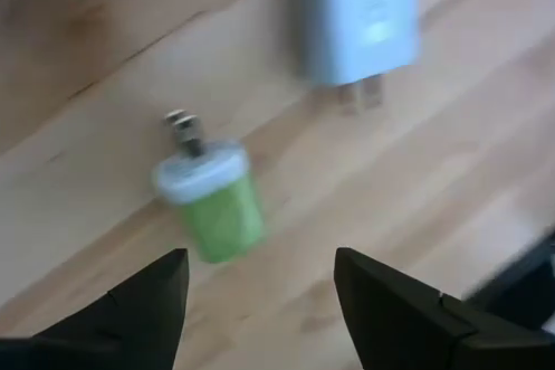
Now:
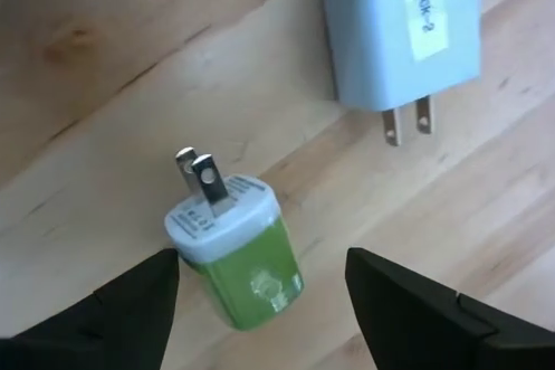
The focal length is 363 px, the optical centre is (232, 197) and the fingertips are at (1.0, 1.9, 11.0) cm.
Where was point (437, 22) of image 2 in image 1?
[386, 17]
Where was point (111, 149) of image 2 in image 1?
[115, 111]
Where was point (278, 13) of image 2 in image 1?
[258, 6]
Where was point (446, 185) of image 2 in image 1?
[393, 153]
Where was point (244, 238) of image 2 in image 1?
[216, 185]
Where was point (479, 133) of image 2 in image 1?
[421, 111]
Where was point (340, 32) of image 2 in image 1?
[307, 23]
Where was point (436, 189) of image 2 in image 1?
[385, 157]
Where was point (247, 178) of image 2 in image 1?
[228, 140]
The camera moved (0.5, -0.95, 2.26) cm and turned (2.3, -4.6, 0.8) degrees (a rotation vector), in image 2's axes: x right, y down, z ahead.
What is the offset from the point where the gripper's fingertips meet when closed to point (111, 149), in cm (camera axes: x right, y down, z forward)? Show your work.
Same point in image 1: (115, 111)
Lens distortion: small
Without the rotation = (115, 111) rotated by (-2.3, 4.6, -0.8) degrees = (146, 129)
Shift in x = 146 - 111 = 35 px
Pixels from centre = 146 - 232 = -86 px
Depth = (focal length * move right - pixels from centre * move ahead) / shift = (363 * 0.5 - (-86) * 2.26) / 35 = (181.5 - (-194.36)) / 35 = 375.86 / 35 = 10.7 cm
Right of the camera = (x - centre x) * depth / focal length = (111 - 232) * 10.7 / 363 = -3.6 cm
Down from the camera = (y - centre y) * depth / focal length = (149 - 197) * 10.7 / 363 = -1.4 cm
From the fingertips = (right, down, depth) - fingertips = (-3.6, -1.4, 10.7) - (1.0, 1.9, 11.0) = (-4.6, -3.3, -0.3) cm
Would the fingertips close on that exact spot? no
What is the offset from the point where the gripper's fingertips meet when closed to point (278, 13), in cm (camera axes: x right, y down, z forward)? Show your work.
Same point in image 1: (258, 6)
Lens distortion: small
Without the rotation = (258, 6) rotated by (-2.3, 4.6, -0.8) degrees = (284, 22)
Shift in y = 22 - 13 = 9 px, too small to triangulate
Depth ≈ 10.1 cm
Right of the camera = (x - centre x) * depth / focal length = (278 - 232) * 10.1 / 363 = 1.3 cm
Down from the camera = (y - centre y) * depth / focal length = (13 - 197) * 10.1 / 363 = -5.1 cm
From the fingertips = (right, down, depth) - fingertips = (1.3, -5.1, 10.1) - (1.0, 1.9, 11.0) = (0.3, -7.0, -0.9) cm
Would the fingertips close on that exact spot? no
